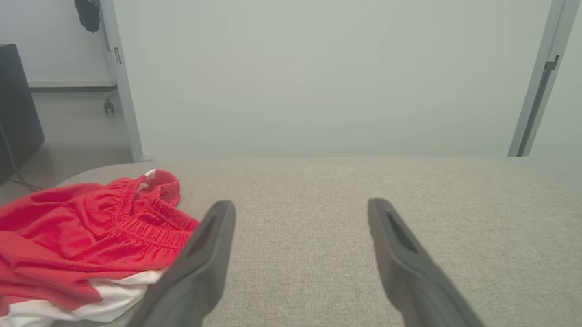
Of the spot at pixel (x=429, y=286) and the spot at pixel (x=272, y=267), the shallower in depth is the spot at pixel (x=429, y=286).
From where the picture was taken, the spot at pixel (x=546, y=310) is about 0.253 metres away.
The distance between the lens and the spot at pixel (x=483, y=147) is 0.859 metres.
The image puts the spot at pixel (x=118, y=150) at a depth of 1.744 metres.
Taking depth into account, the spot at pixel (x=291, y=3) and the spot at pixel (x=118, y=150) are 1.378 metres apart.
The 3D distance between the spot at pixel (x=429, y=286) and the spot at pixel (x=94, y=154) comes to 1.954 metres.
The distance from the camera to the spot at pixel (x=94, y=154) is 1.740 metres.
